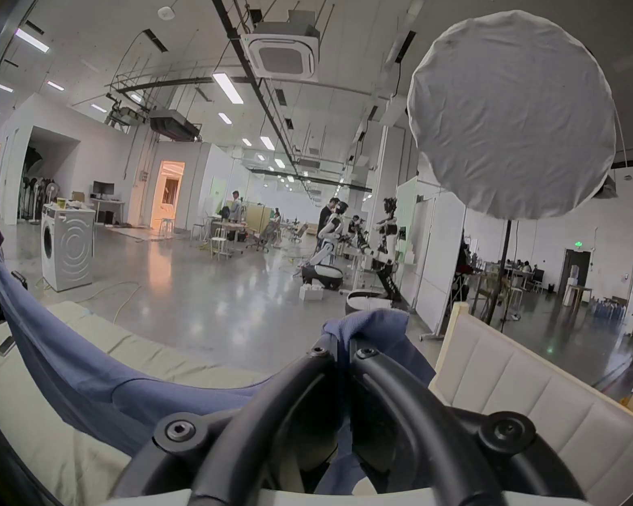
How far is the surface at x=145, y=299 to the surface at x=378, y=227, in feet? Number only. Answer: 9.3
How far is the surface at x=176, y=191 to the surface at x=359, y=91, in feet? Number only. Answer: 20.6
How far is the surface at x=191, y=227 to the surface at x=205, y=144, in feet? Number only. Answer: 8.4
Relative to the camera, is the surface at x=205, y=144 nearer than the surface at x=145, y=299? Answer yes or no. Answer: no
